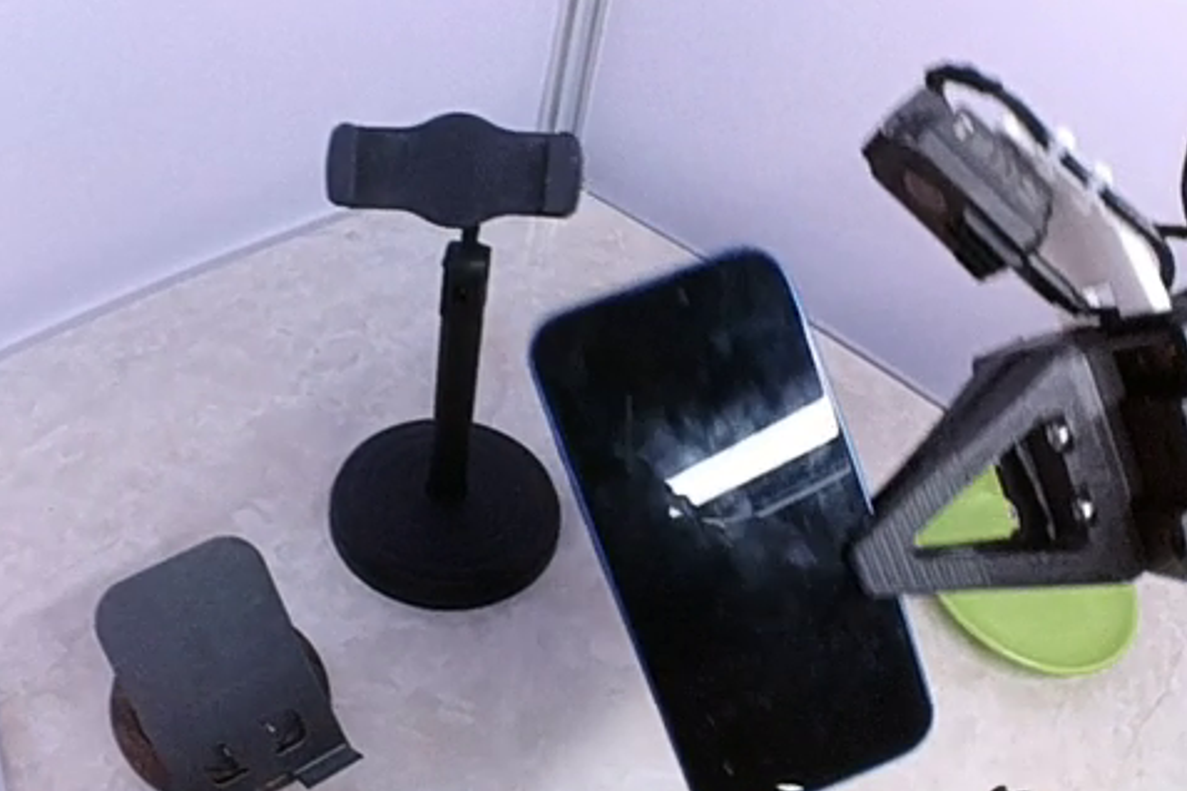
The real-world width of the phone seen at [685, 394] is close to 7.1 centimeters.
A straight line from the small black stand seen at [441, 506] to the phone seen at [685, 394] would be 21.7 centimeters long.
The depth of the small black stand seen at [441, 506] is 40.9 centimeters.
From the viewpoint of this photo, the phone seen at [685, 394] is 21.9 centimeters away.
